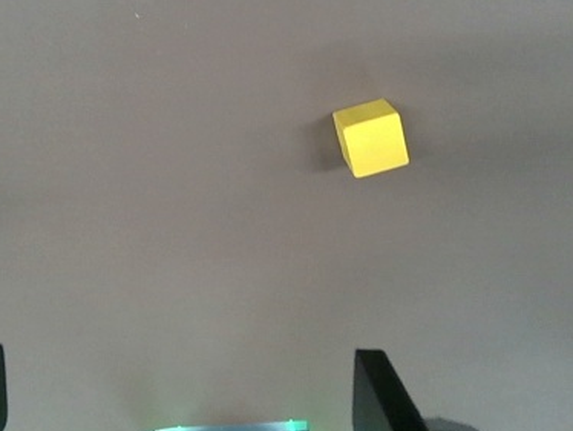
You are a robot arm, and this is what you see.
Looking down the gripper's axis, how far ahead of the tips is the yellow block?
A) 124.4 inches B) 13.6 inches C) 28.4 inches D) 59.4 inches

B)

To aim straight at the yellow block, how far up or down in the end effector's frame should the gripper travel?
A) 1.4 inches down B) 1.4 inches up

B)

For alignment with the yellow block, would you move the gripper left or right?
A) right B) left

A)

